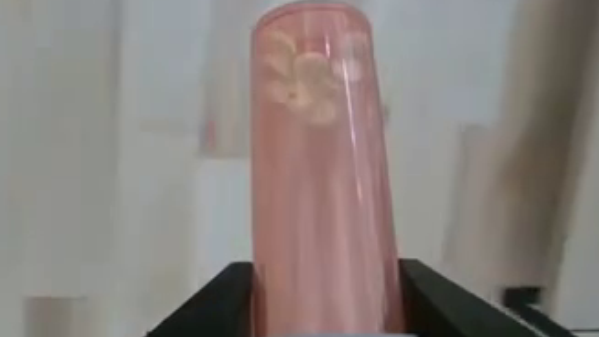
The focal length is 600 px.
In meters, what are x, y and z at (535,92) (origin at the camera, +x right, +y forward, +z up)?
(0.144, 0.373, 0.046)

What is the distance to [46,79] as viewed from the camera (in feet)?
0.943

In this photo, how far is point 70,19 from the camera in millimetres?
285

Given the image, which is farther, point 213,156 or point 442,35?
point 442,35

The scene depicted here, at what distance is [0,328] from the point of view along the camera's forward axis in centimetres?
30.5

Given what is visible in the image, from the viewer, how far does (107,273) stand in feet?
1.039

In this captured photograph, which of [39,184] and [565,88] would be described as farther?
[565,88]

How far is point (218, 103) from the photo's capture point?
0.316 meters

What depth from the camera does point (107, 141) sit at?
0.993ft

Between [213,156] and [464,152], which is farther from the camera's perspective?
[464,152]

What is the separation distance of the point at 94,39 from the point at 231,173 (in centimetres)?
9.9

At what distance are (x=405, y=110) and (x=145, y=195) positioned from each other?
15.5 centimetres

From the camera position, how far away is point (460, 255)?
0.383 meters

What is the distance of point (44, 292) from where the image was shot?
30.9 cm

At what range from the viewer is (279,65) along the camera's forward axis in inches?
4.14

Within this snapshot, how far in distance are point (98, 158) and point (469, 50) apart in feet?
0.716

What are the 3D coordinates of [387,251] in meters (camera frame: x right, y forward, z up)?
(0.014, 0.095, -0.013)

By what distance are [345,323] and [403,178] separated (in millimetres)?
280

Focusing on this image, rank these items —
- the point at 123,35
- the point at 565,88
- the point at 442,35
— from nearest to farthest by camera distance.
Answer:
the point at 123,35, the point at 442,35, the point at 565,88

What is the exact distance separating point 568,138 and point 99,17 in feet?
0.955

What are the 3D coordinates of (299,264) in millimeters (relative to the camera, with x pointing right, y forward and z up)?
(0, 91, -15)

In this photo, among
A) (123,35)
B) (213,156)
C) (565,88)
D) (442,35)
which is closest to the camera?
(123,35)

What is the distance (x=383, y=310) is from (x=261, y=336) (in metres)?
0.019
